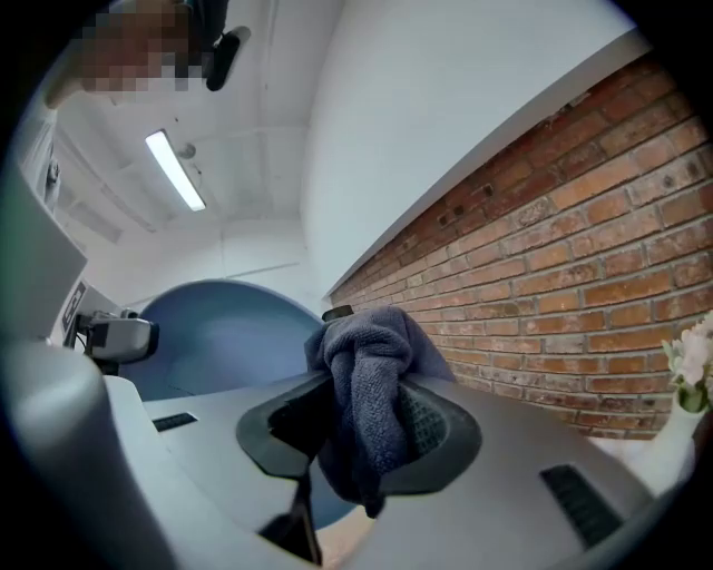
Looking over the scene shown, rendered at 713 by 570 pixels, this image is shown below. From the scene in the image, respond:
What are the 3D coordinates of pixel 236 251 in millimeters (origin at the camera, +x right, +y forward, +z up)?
(-2266, 2743, 650)

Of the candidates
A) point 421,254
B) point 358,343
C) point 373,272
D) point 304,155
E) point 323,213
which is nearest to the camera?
point 358,343

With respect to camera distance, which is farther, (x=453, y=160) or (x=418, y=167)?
(x=418, y=167)

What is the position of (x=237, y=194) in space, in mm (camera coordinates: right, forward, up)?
(-1978, 2245, 1514)

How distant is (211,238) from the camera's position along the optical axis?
8.565 ft

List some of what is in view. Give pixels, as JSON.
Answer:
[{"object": "cloth", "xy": [368, 406]}]

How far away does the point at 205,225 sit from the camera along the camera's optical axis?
8.529 feet

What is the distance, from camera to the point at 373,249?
94.6cm

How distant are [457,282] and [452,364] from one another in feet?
1.252

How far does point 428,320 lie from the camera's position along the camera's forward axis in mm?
769

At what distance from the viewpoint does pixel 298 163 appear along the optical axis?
6.704 ft

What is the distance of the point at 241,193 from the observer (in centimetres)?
225.0

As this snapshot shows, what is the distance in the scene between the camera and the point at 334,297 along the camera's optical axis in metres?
2.588

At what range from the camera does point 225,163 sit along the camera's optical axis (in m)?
1.622

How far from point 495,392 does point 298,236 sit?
345.0 centimetres

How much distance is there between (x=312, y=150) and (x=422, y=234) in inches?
68.68

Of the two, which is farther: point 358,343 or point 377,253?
point 377,253

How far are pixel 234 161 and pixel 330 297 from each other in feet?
8.590
